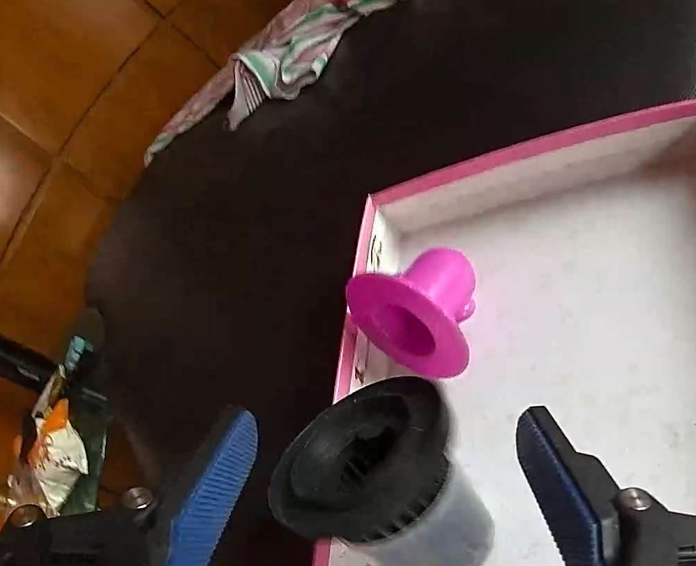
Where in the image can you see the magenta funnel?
(416, 315)

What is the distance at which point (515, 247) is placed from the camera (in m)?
0.18

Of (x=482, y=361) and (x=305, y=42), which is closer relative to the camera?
(x=482, y=361)

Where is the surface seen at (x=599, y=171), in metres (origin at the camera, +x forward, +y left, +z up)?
(0.165, -0.112, 0.051)

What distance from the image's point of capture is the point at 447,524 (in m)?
0.11

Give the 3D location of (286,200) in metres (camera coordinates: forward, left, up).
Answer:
(0.342, 0.051, 0.067)

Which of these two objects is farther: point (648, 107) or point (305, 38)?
point (305, 38)

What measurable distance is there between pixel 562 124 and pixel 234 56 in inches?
16.04

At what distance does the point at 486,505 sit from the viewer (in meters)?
0.14

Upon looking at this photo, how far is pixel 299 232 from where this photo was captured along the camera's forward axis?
1.008ft

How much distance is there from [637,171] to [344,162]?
212 mm

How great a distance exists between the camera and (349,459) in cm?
13.4

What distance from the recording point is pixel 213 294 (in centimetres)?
34.7

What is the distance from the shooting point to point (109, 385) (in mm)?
423

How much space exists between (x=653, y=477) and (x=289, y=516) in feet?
0.40

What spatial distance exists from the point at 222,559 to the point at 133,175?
84.2 centimetres

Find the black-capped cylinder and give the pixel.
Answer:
(381,493)

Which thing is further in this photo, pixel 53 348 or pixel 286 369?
pixel 53 348

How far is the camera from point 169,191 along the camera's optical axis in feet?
1.87
